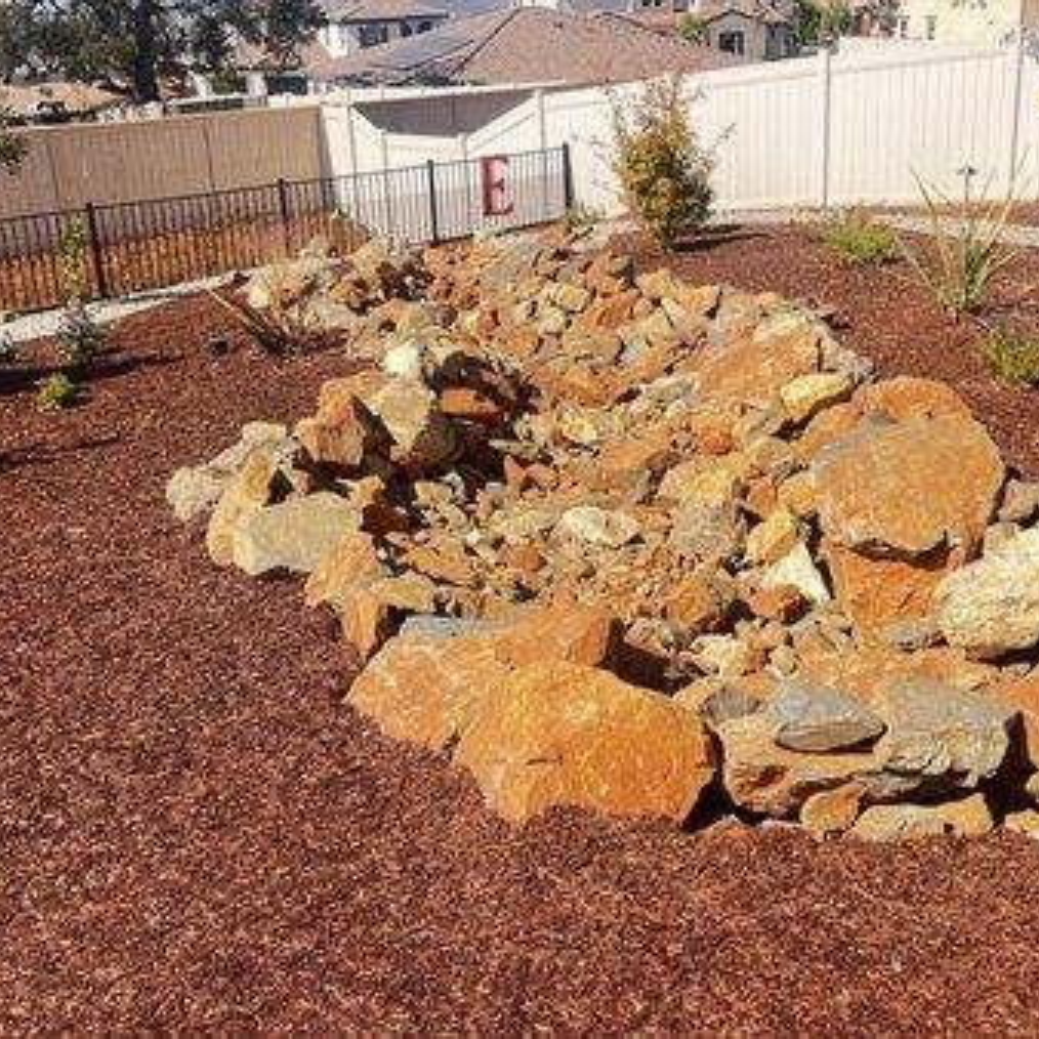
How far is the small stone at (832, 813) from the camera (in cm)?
469.1
